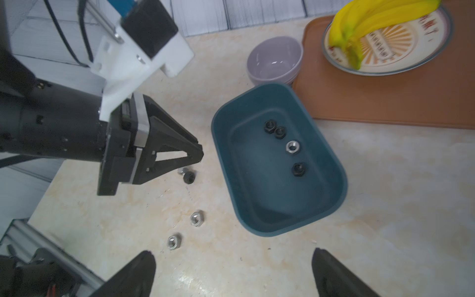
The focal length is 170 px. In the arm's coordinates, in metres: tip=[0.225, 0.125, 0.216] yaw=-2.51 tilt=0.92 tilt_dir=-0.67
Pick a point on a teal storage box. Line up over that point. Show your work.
Teal storage box: at (277, 190)
Where the gripper would land: (275, 242)
Gap right in the image ≈ 0.011 m
Gap up in the image ≈ 0.078 m
Image right, in the arm's axes = (cos(yaw), sin(yaw)) = (cos(-2.51), sin(-2.51)) = (-0.807, -0.590)
Image up, in the arm's axes = (-sin(yaw), cos(yaw)) = (0.590, -0.807)
Move = gap right × image right + gap up × image up = 0.011 × (-0.807, -0.590) + 0.078 × (0.590, -0.807) = (0.037, -0.069) m
Target = tip + move = (0.225, 0.125) + (0.037, -0.069) = (0.262, 0.056) m
Distance to move = √(0.037² + (-0.069)²) = 0.078 m
Lined up before moving (within 0.02 m)? 0.078 ≥ 0.02, so no
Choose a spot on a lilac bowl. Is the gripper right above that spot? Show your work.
Lilac bowl: at (275, 59)
Where the gripper would land: (275, 242)
Gap right in the image ≈ 0.034 m
Gap up in the image ≈ 0.357 m
Image right, in the arm's axes = (cos(yaw), sin(yaw)) = (cos(-2.51), sin(-2.51)) = (-0.807, -0.590)
Image up, in the arm's axes = (-sin(yaw), cos(yaw)) = (0.590, -0.807)
Move = gap right × image right + gap up × image up = 0.034 × (-0.807, -0.590) + 0.357 × (0.590, -0.807) = (0.183, -0.308) m
Target = tip + move = (0.225, 0.125) + (0.183, -0.308) = (0.408, -0.183) m
Distance to move = √(0.183² + (-0.308)²) = 0.358 m
Lined up (within 0.02 m)? 0.358 ≥ 0.02, so no
